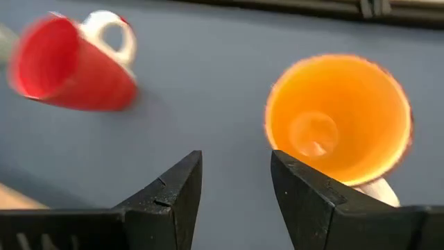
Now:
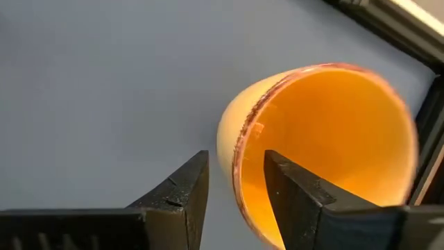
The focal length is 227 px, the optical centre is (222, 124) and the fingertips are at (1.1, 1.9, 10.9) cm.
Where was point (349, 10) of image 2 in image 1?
[378, 20]
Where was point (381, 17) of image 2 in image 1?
[418, 14]
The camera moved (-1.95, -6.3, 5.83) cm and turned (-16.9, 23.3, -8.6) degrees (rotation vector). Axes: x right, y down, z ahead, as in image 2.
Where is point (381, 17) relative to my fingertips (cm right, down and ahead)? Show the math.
In image 1: (418, 14)
Lens distortion: small
Corrected for the turn = (418, 14) rotated by (16.9, -23.3, 8.6) degrees = (328, -19)
Disparity in x = 328 - 381 = -53 px
Pixels from centre = 328 - 222 = 106 px
Depth = (focal length * move right - pixels from centre * move ahead) / disparity = (227 * (-1.95) - 106 * 5.83) / (-53) = (-442.65 - 617.98) / (-53) = -1060.63 / (-53) = 20.0 cm
Right of the camera: about 14.3 cm
Down from the camera: about -9.6 cm
From the fingertips = (right, down, depth) - fingertips = (14.3, -9.6, 20.0) - (1.1, 1.9, 10.9) = (13.2, -11.5, 9.1) cm
If I closed now, would that point be between the fingertips? no
